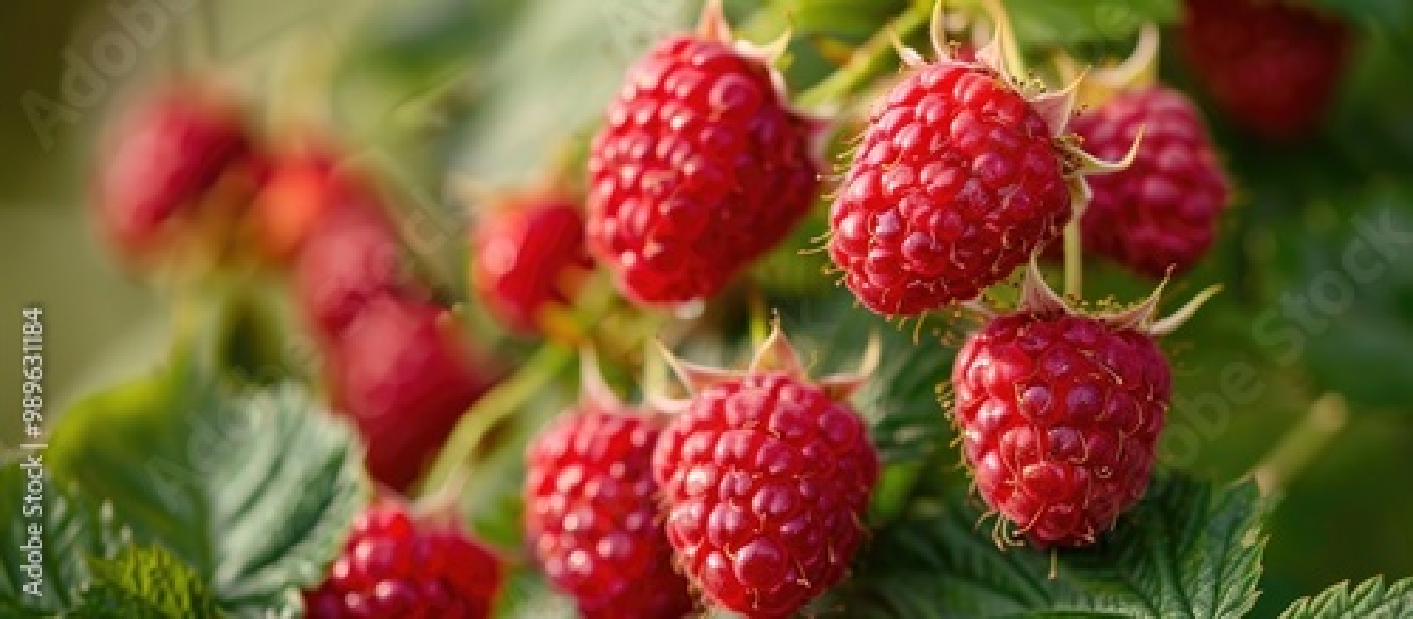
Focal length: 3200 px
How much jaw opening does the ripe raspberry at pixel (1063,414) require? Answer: 18 millimetres
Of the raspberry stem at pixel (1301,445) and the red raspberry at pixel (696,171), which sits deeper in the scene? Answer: the raspberry stem
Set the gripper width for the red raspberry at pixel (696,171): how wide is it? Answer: 19 millimetres
